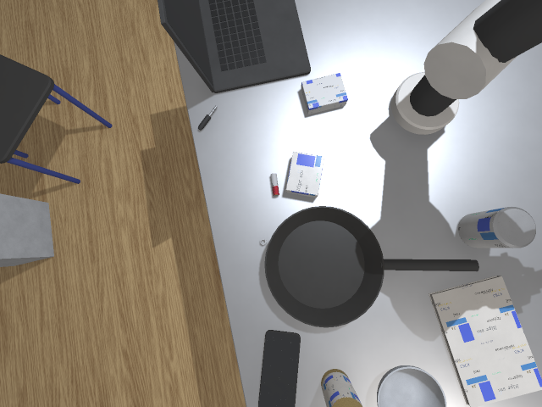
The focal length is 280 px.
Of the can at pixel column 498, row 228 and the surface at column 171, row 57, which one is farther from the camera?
the surface at column 171, row 57
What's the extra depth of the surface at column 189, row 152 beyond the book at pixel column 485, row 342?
approx. 109.0 cm
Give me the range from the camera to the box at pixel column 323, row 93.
approx. 63.6 cm
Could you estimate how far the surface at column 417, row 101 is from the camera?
approx. 58.9 cm
